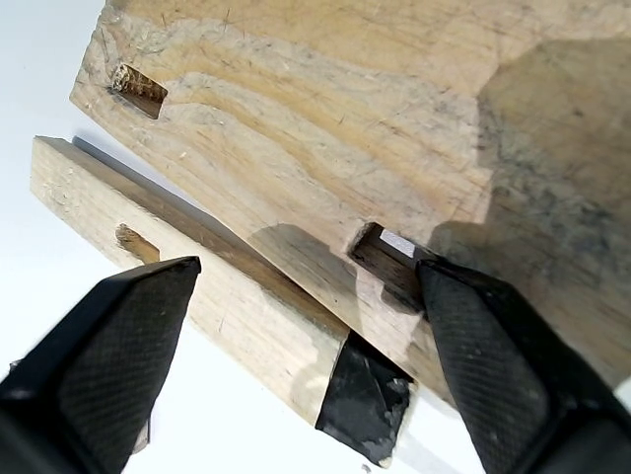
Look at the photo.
Would you say pixel 612,54 sits under 200 mm away from the camera?
Answer: Yes.
How much more remote from the camera is pixel 79,208 than the leg at 188,286? (Unit: mm) Number only.
Answer: 67
Tell me the distance from the viewpoint to the board at 325,129. (Unit: mm) Number only.
Answer: 100
Please determine how far apart the board at 325,129 and the leg at 188,286 are. (Unit: mm) Number only.
Answer: 68
What's the distance from my viewpoint to pixel 219,76? (Unit: mm) Number only.
Answer: 118
What's the distance between pixel 588,157 and pixel 263,64? (Unit: mm) Number only.
Answer: 103
What's the spatial distance between pixel 79,208 and pixel 219,76? (Unit: mm) Number only.
Answer: 109
the depth at pixel 336,291? (Unit: mm) Number only.
Answer: 101
